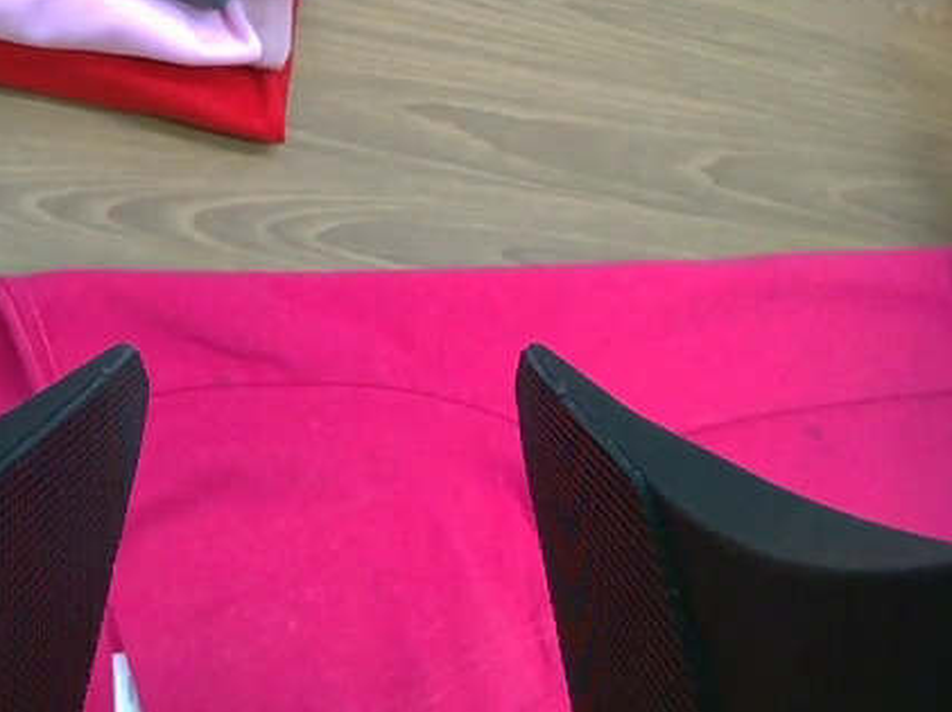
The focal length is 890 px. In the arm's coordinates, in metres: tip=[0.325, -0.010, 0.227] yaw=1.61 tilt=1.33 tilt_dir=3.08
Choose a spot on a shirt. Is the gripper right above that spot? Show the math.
Shirt: at (381, 559)
Where the gripper would land: (138, 524)
Error right in the image ≈ 0.096 m
Error up in the image ≈ -0.009 m
Image right, in the arm's axes = (cos(yaw), sin(yaw)) = (cos(1.61), sin(1.61)) = (-0.039, 0.999)
Image up, in the arm's axes = (-sin(yaw), cos(yaw)) = (-0.999, -0.039)
Move = error right × image right + error up × image up = 0.096 × (-0.039, 0.999) + (-0.009) × (-0.999, -0.039) = (0.005, 0.096) m
New position = tip + move = (0.325, -0.010) + (0.005, 0.096) = (0.330, 0.086) m
Length of the move = √(0.005² + 0.096²) = 0.096 m
Lined up (within 0.02 m)? 0.096 ≥ 0.02, so no
